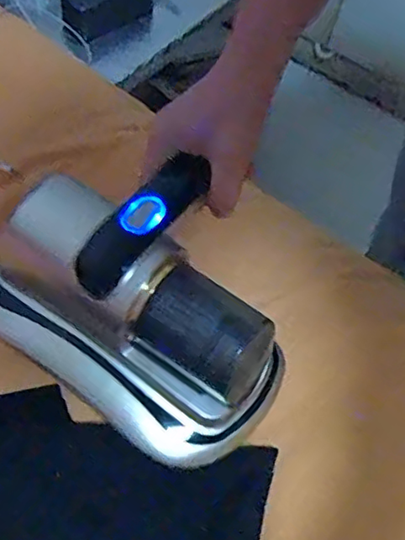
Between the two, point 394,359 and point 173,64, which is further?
point 173,64

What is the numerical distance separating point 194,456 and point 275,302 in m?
0.182

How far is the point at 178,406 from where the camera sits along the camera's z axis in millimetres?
389

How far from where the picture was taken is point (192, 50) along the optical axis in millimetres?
896

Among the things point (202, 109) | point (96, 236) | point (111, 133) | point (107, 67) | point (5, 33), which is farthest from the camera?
point (107, 67)

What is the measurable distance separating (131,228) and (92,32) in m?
0.571

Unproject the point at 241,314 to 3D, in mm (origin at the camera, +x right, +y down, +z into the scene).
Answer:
(24, 29, 383)

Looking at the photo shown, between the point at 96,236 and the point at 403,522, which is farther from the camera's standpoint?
the point at 403,522

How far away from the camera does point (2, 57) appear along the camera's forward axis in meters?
0.692

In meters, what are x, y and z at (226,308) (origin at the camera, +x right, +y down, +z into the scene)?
(0.015, 0.025, 0.381)

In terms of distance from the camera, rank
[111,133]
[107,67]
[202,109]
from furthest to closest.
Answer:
[107,67], [111,133], [202,109]

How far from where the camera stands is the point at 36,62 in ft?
2.388

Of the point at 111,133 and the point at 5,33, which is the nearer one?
the point at 111,133

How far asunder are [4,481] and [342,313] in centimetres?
31.1

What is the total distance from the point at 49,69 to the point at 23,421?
48.2cm

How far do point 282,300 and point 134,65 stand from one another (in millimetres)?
463

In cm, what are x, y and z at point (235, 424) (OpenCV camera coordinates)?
(2.2, 10.3, 39.3)

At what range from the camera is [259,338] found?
0.383m

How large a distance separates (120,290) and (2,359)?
0.721 feet

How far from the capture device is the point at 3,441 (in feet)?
1.422

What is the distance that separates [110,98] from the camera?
79.1 cm

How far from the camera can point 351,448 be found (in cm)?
46.7

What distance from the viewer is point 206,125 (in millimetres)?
415
